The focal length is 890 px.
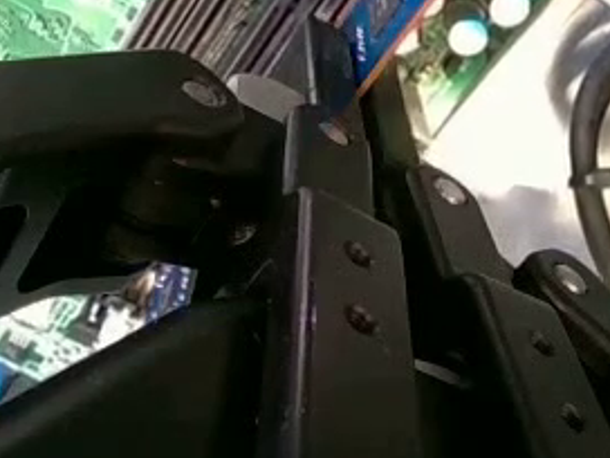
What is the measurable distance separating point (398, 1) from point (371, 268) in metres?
0.064

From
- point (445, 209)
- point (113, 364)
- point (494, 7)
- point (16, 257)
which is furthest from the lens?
point (494, 7)

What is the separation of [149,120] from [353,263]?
0.095 ft

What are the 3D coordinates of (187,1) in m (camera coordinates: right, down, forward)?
(-0.024, -0.046, 0.175)

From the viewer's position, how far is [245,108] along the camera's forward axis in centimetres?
12.2

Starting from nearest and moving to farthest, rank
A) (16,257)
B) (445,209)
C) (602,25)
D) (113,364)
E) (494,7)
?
(113,364) < (16,257) < (445,209) < (494,7) < (602,25)

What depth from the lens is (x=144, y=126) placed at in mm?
99

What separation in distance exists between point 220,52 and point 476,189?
74 millimetres

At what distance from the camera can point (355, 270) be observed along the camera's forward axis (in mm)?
91

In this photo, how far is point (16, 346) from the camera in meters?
0.230

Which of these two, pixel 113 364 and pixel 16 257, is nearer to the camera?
pixel 113 364

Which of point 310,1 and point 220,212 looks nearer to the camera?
point 220,212

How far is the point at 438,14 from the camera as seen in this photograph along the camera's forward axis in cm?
17.6

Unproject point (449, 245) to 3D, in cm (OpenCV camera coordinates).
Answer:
(1.8, 0.2, 11.4)

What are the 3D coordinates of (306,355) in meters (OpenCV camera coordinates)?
(0.000, 0.010, 0.077)

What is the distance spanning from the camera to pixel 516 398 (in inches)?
3.36

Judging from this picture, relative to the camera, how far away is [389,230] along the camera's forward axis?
0.331 feet

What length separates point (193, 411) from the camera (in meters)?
0.075

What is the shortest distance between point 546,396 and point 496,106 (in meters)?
0.126

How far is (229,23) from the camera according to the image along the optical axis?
17.7 centimetres

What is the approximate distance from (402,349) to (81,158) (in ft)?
0.127

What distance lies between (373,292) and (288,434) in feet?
0.076

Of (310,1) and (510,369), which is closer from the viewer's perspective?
(510,369)
